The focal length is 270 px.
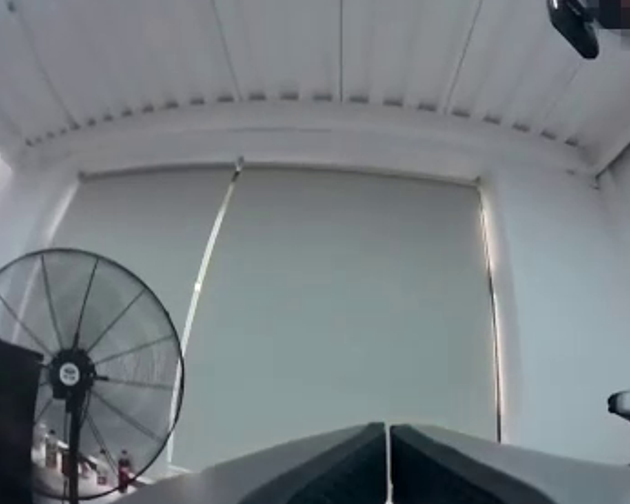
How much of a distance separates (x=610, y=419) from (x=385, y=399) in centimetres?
130.5

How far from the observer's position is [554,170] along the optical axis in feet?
5.140

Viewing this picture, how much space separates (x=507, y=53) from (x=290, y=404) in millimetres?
2466

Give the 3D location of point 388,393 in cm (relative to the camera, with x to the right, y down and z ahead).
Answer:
(35.8, 73.8, 126.2)

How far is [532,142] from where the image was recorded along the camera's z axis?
1646 millimetres

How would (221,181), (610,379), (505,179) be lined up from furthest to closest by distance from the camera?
(221,181)
(505,179)
(610,379)

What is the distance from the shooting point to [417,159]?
1.852m

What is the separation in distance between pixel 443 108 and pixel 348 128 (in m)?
0.721

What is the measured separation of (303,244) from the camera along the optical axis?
1767 millimetres

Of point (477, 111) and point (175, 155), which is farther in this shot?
point (175, 155)

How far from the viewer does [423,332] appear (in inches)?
54.47

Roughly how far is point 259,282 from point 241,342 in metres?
0.371

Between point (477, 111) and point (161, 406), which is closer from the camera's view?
point (161, 406)

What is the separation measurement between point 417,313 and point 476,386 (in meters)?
0.530

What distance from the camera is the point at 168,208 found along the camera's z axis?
6.954 ft

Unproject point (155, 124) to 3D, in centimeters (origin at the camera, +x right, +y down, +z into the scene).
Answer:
(-134.9, -106.2, 219.6)

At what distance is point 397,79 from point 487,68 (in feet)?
1.968

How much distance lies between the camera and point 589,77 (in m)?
1.145

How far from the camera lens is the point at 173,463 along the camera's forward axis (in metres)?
1.273

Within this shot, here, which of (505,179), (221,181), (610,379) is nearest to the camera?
(610,379)

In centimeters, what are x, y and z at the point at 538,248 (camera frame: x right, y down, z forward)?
(131.2, -6.4, 129.6)

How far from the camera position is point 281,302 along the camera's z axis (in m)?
1.613

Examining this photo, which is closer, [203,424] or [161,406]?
[161,406]
